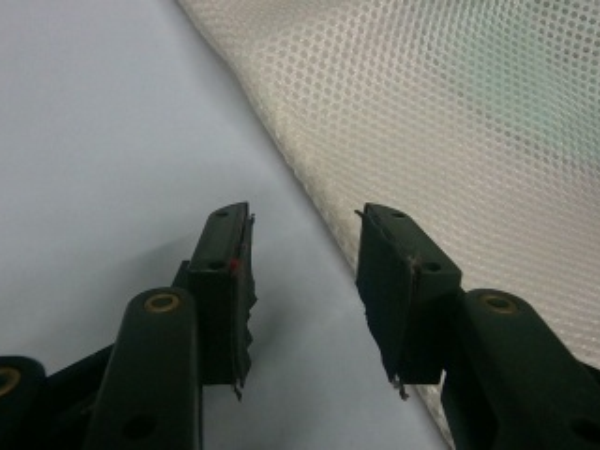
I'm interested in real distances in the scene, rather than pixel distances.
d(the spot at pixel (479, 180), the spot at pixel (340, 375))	94 millimetres
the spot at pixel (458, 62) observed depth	182 millimetres
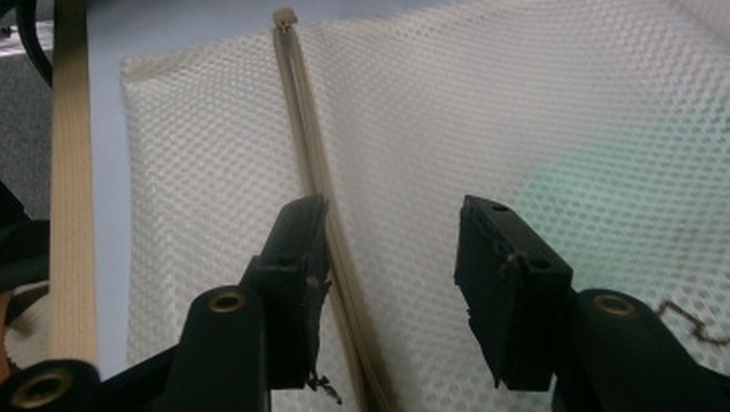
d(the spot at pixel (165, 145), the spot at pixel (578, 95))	178 millimetres
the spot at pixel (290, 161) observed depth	173 millimetres
